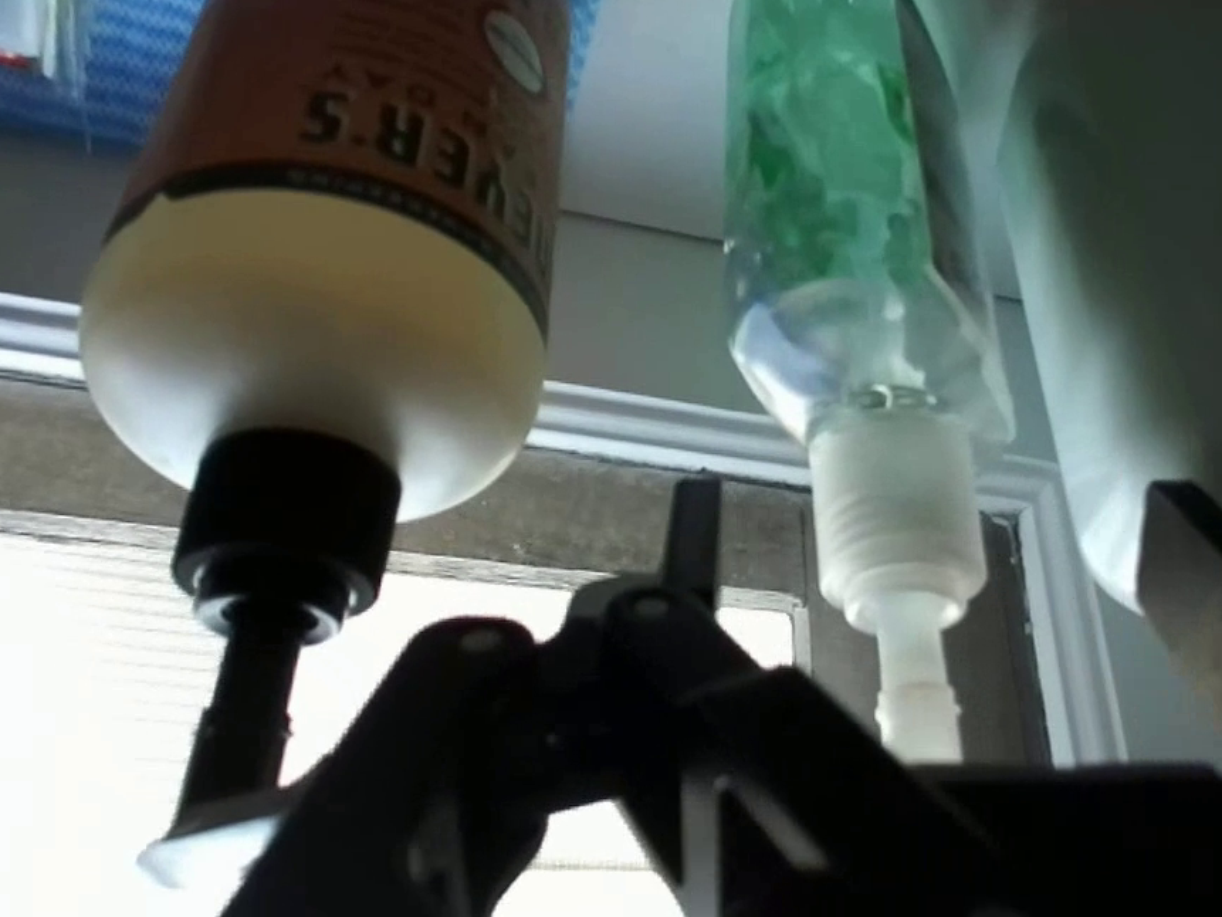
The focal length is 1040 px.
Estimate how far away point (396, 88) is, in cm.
15.9
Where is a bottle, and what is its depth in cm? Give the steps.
Position in the image: (866, 354)
Edges: (738, 366), (989, 319)
Size in the image = √((989 - 738)² + (366 - 319)²) = 255 px
Physical size ≈ 4.6 cm
Depth = focal length × physical size / size in the image = 1040 × 4.6 / 255 = 18.8 cm
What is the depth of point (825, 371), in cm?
17.7
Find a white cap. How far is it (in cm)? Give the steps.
Position in the image: (897, 528)
Edges: (823, 593), (984, 580)
Size in the image = √((984 - 823)² + (593 - 580)²) = 162 px
Physical size ≈ 2.6 cm
Depth = focal length × physical size / size in the image = 1040 × 2.6 / 162 = 16.7 cm
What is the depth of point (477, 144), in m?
0.164
